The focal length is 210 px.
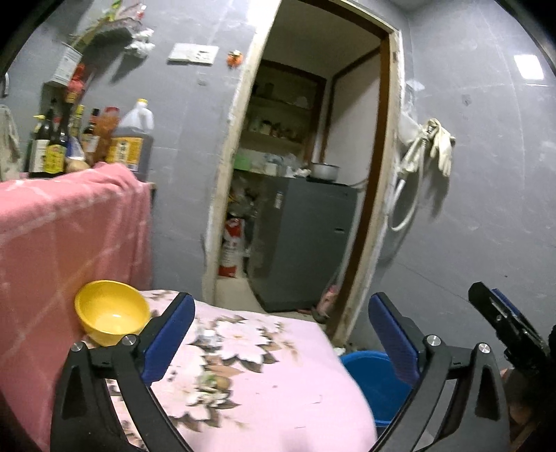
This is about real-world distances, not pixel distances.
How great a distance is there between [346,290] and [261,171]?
4.515ft

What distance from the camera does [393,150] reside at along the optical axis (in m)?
0.838

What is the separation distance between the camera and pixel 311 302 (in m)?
1.389

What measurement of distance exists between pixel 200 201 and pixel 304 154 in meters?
1.585

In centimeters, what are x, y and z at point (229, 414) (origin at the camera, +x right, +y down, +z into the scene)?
(-6.6, 23.8, 20.0)

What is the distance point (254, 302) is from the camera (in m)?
1.427

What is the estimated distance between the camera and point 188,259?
0.718 m

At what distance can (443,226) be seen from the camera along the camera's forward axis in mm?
686

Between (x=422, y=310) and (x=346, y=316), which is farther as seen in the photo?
(x=346, y=316)

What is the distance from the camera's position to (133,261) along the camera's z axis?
0.467 meters

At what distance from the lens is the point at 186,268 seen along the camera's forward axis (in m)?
0.723

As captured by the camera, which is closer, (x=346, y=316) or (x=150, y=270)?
(x=150, y=270)

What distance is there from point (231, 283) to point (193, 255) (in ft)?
3.103

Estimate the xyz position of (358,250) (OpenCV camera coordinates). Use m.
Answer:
(0.397, 0.084, 1.022)

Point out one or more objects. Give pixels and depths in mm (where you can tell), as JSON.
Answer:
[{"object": "grey cabinet", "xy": [305, 239], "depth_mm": 1244}, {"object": "basin", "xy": [375, 379], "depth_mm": 473}, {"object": "pink flowered tablecloth", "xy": [250, 386], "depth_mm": 261}, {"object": "pink cloth", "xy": [66, 236]}, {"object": "yellow bowl", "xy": [111, 311], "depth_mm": 290}]

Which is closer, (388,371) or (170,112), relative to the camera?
(388,371)

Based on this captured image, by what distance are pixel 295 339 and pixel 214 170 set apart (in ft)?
1.864

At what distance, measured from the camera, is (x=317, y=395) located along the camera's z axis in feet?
0.831
